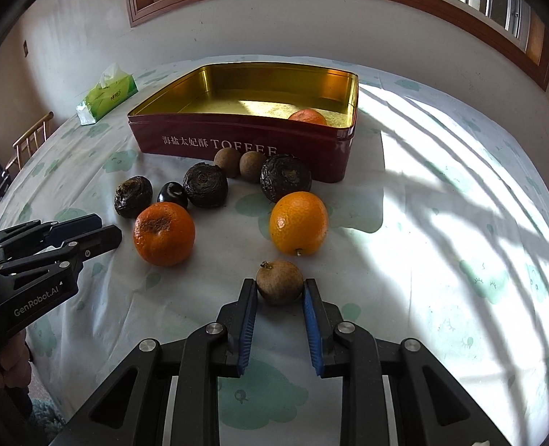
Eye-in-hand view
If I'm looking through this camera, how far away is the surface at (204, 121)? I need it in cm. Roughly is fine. 16
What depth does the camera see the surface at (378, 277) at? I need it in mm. 128
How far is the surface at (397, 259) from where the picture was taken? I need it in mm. 134
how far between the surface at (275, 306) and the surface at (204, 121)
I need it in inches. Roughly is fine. 6
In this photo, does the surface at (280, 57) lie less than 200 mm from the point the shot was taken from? no
